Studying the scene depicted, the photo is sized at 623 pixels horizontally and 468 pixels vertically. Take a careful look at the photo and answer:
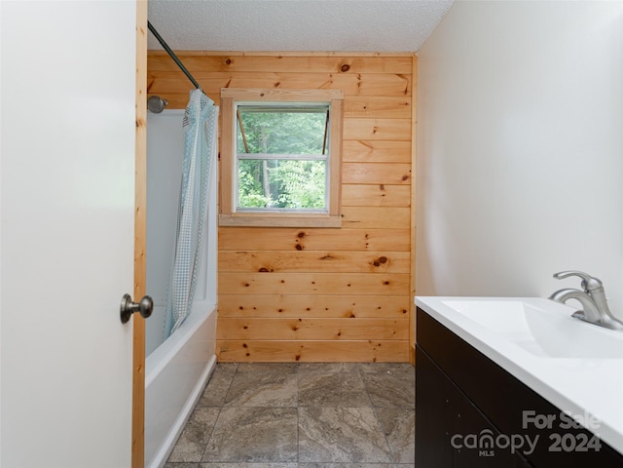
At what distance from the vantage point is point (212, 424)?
64.9 inches

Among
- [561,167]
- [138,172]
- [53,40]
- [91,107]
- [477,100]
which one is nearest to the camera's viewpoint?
[53,40]

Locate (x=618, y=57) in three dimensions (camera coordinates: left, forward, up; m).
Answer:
(-0.87, 0.86, 0.50)

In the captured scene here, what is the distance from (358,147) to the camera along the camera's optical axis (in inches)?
91.8

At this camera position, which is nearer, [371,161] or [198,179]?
[198,179]

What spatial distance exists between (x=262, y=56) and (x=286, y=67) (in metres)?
0.20

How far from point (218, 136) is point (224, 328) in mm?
1472

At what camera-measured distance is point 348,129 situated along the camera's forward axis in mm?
2328

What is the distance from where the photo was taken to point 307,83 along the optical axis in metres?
2.32

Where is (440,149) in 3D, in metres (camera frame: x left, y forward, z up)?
(-0.83, 1.95, 0.54)

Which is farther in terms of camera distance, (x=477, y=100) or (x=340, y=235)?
(x=340, y=235)

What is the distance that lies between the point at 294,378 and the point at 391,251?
1174 millimetres

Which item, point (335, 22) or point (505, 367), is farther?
point (335, 22)

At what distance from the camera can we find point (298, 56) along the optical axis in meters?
2.30

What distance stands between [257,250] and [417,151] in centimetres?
143

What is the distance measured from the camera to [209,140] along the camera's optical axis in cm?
212

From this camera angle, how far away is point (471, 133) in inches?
63.2

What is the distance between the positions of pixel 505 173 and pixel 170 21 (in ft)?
7.19

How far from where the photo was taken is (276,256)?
2.35 meters

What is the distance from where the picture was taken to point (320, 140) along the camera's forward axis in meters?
2.46

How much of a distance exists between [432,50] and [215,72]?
5.16ft

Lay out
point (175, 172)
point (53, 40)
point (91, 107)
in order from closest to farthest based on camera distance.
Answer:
1. point (53, 40)
2. point (91, 107)
3. point (175, 172)

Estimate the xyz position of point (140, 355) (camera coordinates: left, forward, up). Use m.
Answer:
(0.53, 0.94, -0.37)
